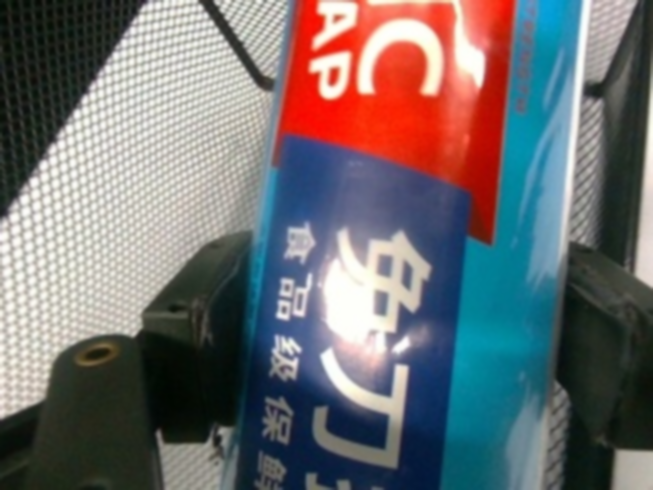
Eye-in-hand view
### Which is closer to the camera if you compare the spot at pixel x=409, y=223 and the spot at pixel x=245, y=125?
The spot at pixel x=409, y=223.

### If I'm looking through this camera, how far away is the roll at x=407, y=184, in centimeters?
6.5 cm.

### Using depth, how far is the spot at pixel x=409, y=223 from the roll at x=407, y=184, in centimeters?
0.6 cm.

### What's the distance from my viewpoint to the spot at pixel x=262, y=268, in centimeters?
7.6 cm.

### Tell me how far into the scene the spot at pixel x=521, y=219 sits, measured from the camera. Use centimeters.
6.8 cm.

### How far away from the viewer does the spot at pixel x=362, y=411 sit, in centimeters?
6.4 cm.

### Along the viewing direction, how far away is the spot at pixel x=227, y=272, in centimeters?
8.1 cm.

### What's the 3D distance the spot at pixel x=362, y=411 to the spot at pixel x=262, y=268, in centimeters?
2.8 cm.

